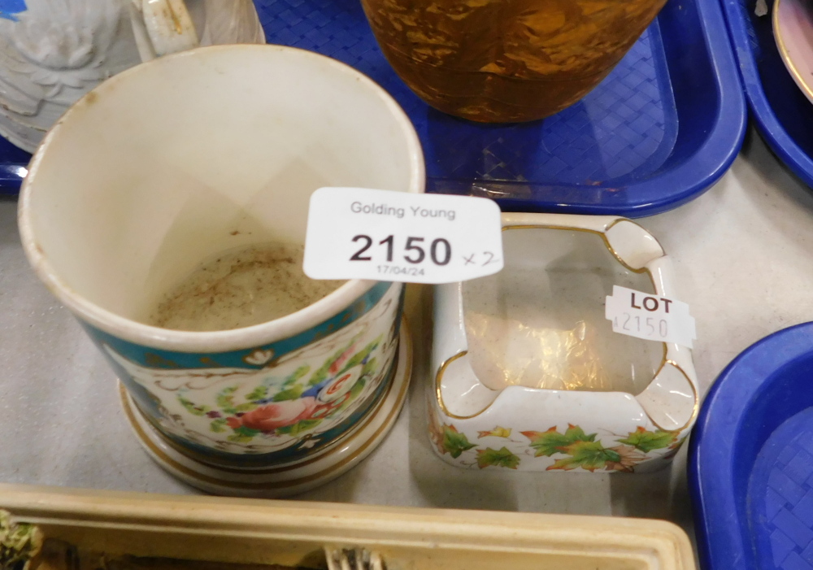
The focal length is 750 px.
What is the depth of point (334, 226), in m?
0.186
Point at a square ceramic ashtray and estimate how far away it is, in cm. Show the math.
Position in the image: (558, 354)
Endpoints: (522, 469), (605, 218)
Span in the image = sqrt((605 - 522)^2 + (469 - 218)^2) = 264 px
Real span ≈ 9.7 cm
Distance = focal length * real span / span in the image = 750 * 9.7 / 264 = 27.6 cm
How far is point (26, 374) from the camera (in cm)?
28.9
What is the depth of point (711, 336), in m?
0.303
